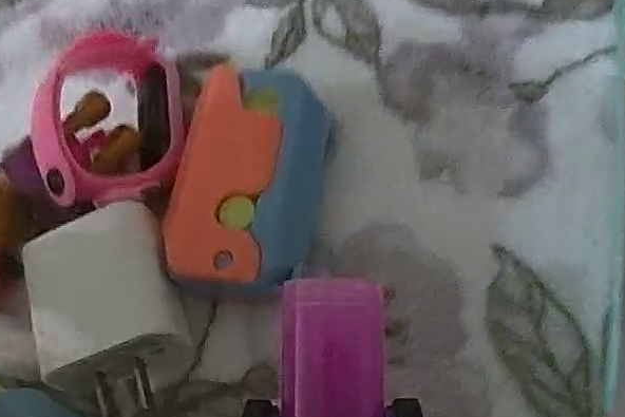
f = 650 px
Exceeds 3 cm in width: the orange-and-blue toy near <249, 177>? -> Yep
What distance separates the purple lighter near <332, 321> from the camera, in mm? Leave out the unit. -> 121
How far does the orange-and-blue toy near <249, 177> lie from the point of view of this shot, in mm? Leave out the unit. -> 180
